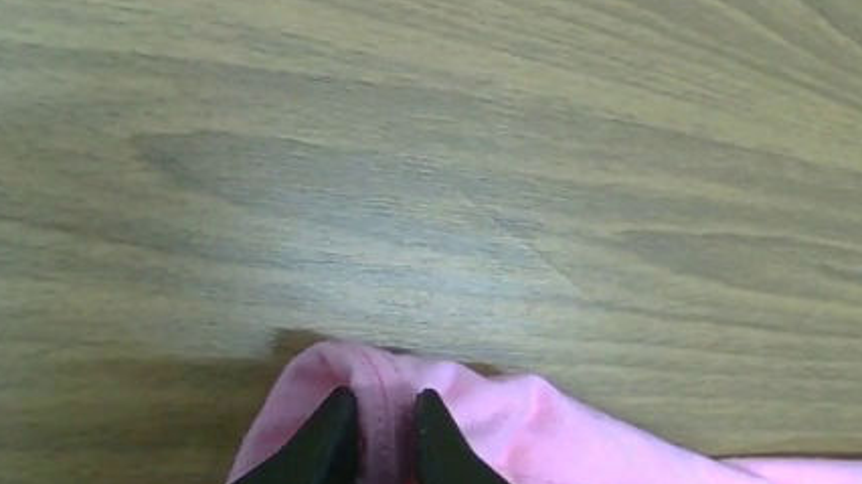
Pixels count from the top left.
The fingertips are 2.1 cm off the tabletop.
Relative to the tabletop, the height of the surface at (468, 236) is 0.0 cm.
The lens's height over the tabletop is 15.6 cm.
